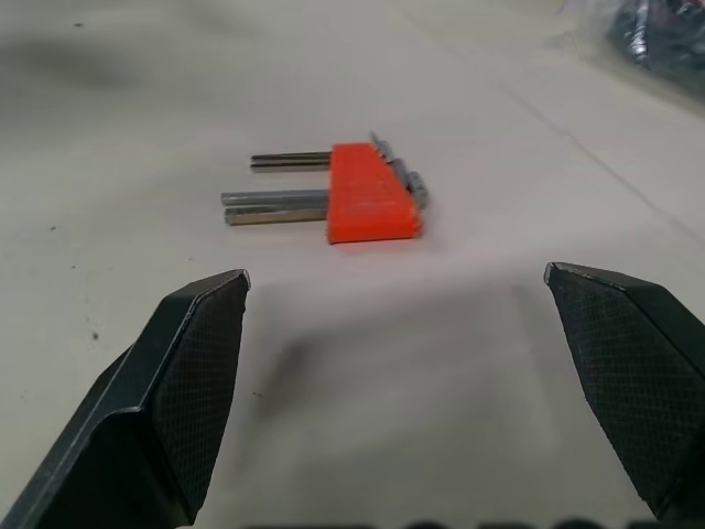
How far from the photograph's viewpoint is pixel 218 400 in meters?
0.080

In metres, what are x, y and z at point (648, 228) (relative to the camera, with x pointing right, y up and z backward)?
(0.111, 0.013, -0.157)

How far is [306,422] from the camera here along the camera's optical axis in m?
0.100

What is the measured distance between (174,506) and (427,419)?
0.059m

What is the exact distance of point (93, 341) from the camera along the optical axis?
0.366 ft

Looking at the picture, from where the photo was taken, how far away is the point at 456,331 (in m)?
0.119

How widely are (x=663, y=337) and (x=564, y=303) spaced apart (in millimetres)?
33

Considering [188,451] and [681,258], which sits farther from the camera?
[681,258]

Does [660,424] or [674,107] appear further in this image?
[674,107]

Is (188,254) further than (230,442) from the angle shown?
Yes

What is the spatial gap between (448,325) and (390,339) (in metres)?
0.017

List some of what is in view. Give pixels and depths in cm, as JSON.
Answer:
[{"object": "holder", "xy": [373, 197], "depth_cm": 14.0}]

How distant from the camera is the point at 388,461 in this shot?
3.75 inches

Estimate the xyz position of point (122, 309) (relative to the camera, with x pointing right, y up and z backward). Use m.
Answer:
(-0.062, -0.013, -0.118)

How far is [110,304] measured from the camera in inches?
4.69

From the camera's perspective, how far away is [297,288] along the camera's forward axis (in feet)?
0.416

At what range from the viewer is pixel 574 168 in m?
0.179

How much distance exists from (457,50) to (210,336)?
242 millimetres
